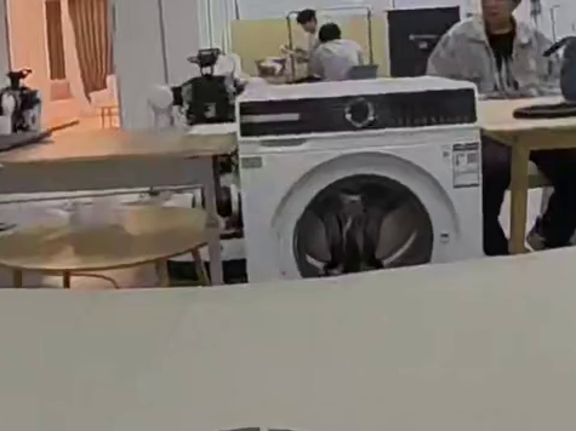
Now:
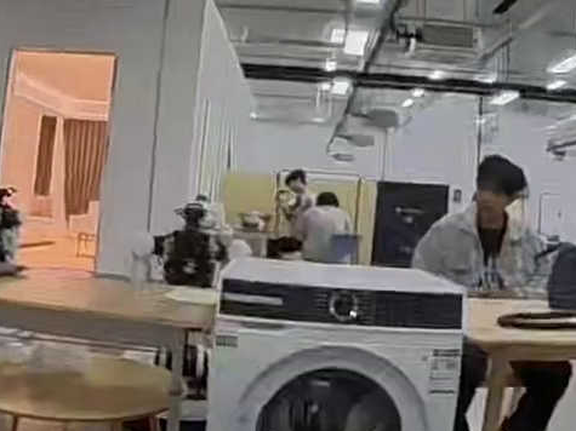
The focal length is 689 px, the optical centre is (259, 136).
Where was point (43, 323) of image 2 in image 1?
[76, 180]
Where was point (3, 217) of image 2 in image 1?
[22, 98]
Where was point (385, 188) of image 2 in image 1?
[395, 16]
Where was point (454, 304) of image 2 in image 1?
[466, 99]
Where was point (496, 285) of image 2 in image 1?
[511, 88]
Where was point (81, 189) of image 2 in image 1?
[97, 65]
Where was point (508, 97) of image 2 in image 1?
out of view
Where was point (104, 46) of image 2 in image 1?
out of view
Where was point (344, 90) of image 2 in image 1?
out of view
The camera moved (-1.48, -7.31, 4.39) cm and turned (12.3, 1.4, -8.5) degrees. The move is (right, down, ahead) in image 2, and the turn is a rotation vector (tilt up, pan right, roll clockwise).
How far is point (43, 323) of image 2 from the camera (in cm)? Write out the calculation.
In image 1: (76, 180)
Lens distortion: too large to triangulate
Depth by eye: about 164.4 cm
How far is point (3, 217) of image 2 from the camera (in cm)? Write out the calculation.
In image 1: (22, 98)
Lens distortion: too large to triangulate
Depth by eye: about 375.5 cm
